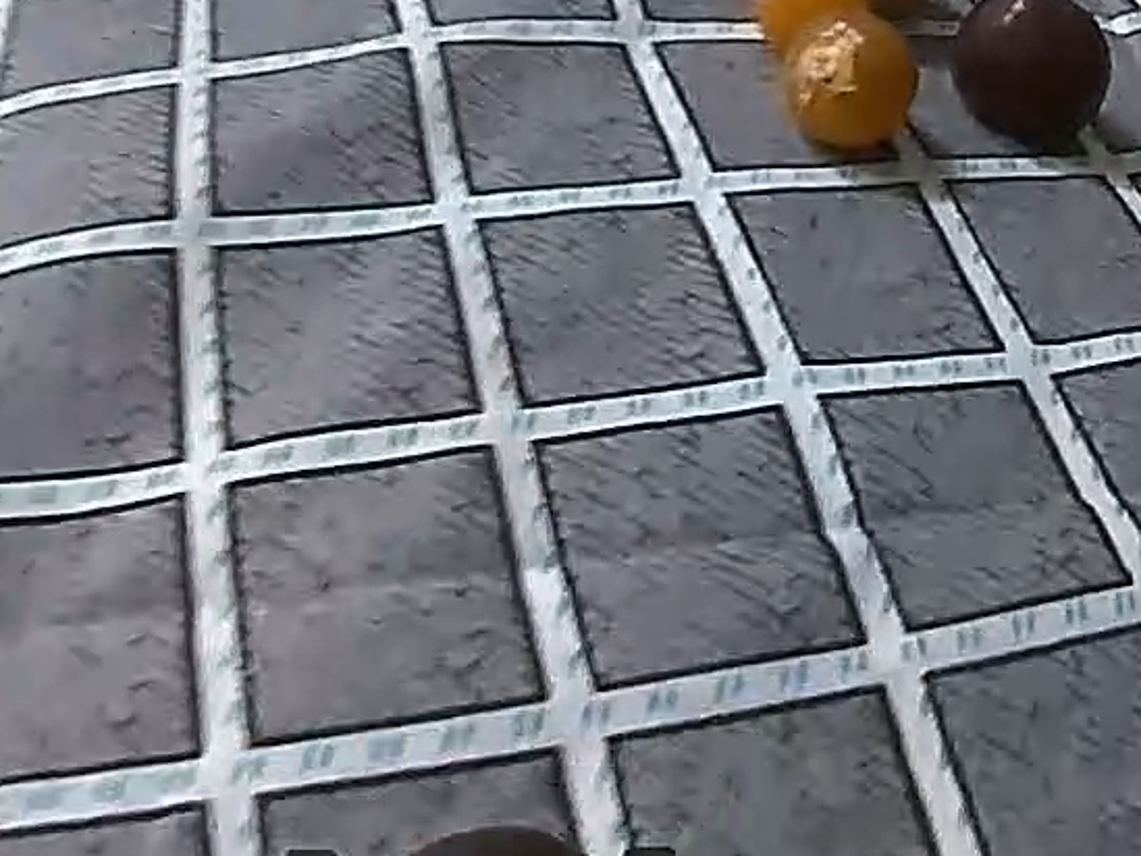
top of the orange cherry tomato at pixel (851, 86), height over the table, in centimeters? 1.8 centimeters.
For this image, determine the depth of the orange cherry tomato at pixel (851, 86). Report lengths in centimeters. 18.4 centimeters.
